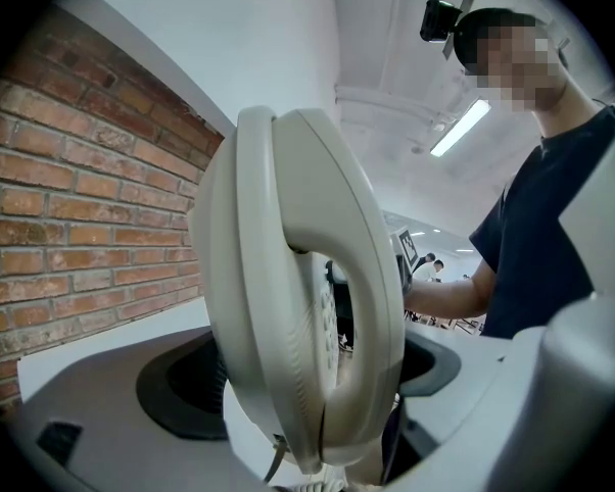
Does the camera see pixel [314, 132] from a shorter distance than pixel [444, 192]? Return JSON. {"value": true}
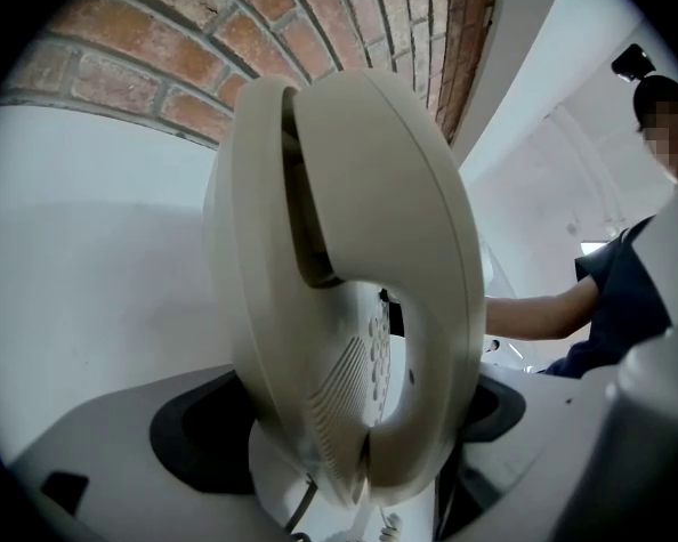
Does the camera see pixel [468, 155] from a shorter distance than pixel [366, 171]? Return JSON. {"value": false}
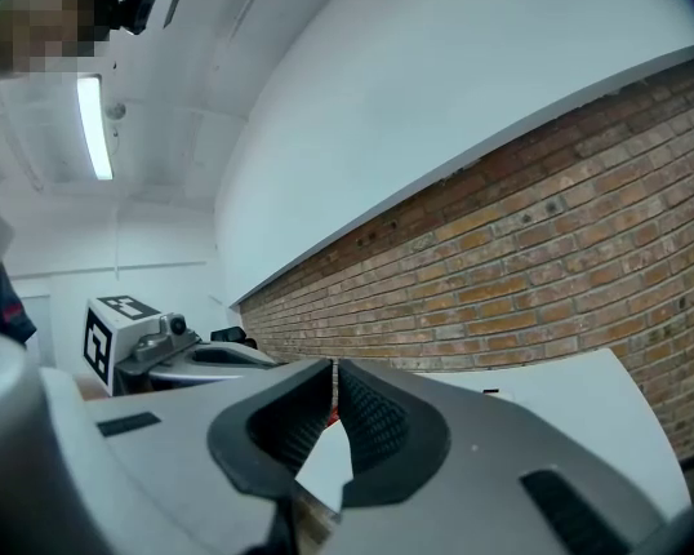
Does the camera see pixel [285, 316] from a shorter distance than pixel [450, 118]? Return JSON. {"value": false}
